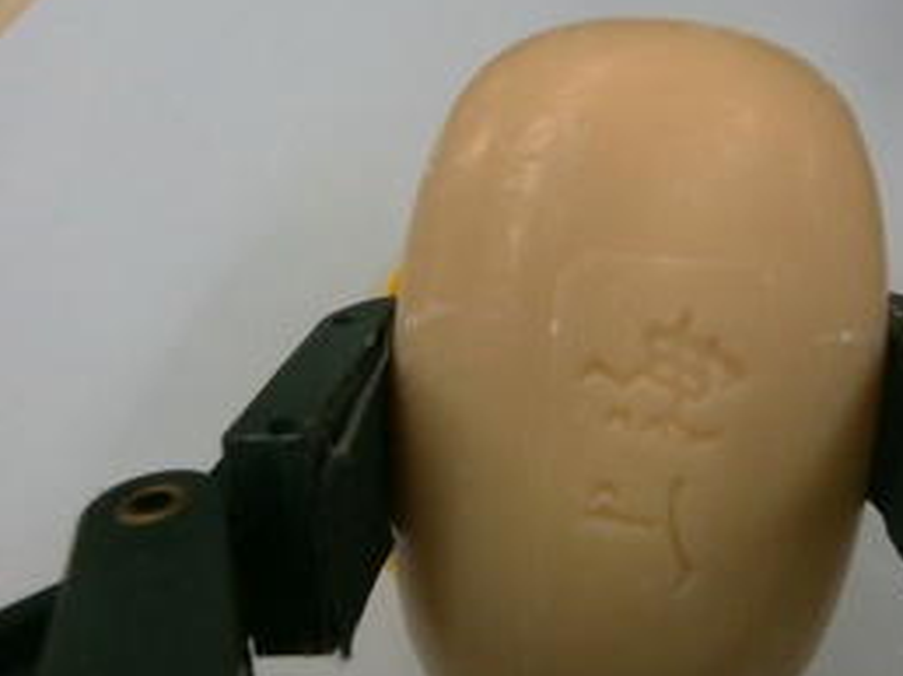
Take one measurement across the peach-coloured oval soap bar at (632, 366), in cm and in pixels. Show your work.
Actual span ≈ 5.2 cm
Edge pixels: (397, 366), (880, 366)
Span in pixels = 880 − 397 = 483 px
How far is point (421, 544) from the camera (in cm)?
8.3
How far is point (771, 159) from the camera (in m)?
0.07
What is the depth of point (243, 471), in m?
0.07
